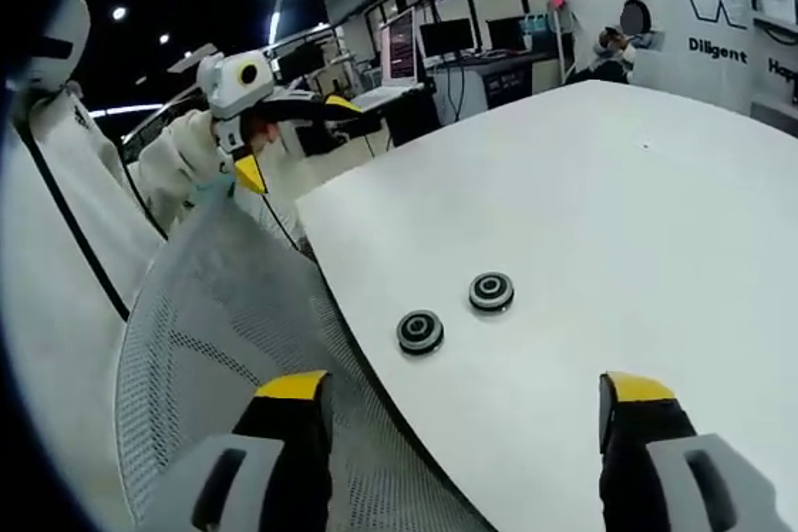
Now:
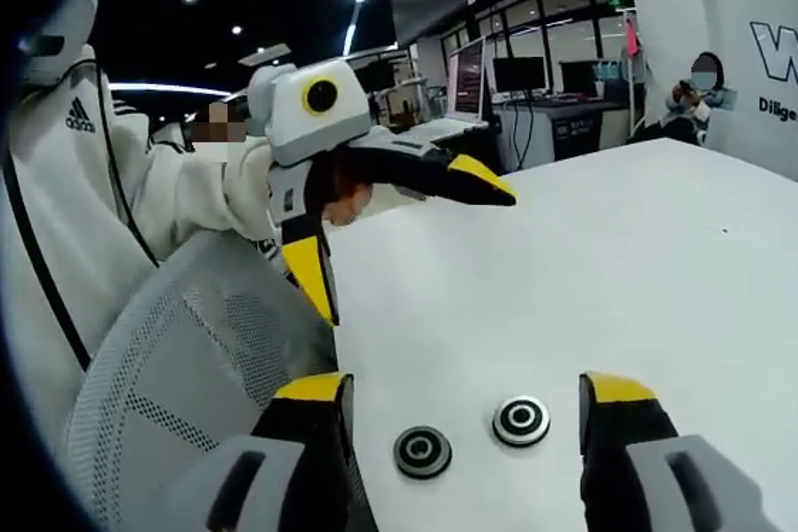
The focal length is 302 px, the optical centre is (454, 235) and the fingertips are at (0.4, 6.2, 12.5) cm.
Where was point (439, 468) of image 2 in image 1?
[435, 341]
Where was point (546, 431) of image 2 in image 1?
[512, 296]
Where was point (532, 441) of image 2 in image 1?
[501, 304]
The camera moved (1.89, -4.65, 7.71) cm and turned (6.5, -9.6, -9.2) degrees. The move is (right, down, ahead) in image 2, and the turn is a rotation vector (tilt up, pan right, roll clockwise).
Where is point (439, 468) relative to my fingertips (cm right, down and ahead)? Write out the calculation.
Same point in image 1: (435, 341)
Lens distortion: too large to triangulate
Depth by eye ≈ 16.6 cm
Right of the camera ≈ -1.0 cm
Down from the camera ≈ 16.5 cm
Offset = (right, down, depth) - fingertips = (-1.0, 16.5, 16.6) - (0.4, 6.2, 12.5) = (-1.4, 10.3, 4.1) cm
Would closing now pinch that exact spot? no
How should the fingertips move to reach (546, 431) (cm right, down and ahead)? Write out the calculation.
Same point in image 1: (512, 296)
Lens distortion: too large to triangulate
Depth by eye ≈ 18.2 cm
Right of the camera ≈ 6.8 cm
Down from the camera ≈ 14.6 cm
Offset = (right, down, depth) - fingertips = (6.8, 14.6, 18.2) - (0.4, 6.2, 12.5) = (6.4, 8.4, 5.7) cm
Would closing now pinch that exact spot? no
